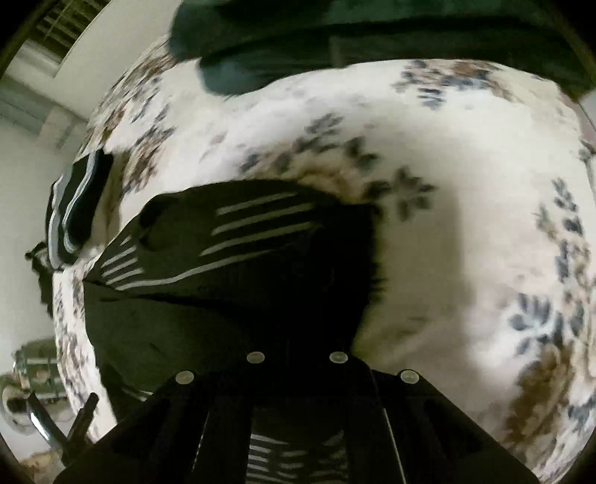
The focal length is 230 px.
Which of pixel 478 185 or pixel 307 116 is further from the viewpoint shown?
pixel 307 116

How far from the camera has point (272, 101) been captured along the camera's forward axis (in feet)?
0.61

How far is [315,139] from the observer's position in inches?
6.46

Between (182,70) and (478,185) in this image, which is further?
(182,70)

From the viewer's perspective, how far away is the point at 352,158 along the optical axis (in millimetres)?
153

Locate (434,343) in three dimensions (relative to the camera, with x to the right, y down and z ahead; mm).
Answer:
(90, 61, 117)

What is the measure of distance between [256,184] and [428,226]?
5.01 inches

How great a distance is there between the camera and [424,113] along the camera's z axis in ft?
0.45

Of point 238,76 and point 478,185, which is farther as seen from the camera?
point 238,76

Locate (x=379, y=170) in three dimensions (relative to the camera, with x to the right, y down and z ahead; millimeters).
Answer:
(59, -55, 145)

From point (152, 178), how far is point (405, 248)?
0.26 meters

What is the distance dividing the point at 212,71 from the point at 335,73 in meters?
0.15

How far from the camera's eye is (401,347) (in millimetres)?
123

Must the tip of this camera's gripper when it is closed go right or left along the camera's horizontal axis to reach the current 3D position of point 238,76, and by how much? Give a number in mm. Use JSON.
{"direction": "left", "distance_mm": 68}

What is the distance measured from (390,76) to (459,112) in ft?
0.23

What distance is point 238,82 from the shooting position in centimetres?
20.5

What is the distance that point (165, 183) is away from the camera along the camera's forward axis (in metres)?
0.21

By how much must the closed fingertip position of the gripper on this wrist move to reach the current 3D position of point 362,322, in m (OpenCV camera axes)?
(0.041, 0.010, 0.005)

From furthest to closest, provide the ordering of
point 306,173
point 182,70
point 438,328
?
1. point 182,70
2. point 306,173
3. point 438,328

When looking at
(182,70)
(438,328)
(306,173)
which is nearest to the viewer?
(438,328)

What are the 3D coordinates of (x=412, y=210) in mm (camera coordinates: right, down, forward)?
(78, -25, 135)

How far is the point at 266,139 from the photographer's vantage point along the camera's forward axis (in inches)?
7.03

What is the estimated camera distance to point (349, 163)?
15.3 cm

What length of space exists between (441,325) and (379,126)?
0.15 metres

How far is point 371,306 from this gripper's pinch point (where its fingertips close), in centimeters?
4.7

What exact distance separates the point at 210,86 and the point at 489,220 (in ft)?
1.04

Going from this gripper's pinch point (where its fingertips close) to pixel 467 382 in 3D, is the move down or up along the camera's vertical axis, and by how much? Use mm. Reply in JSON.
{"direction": "down", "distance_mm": 57}
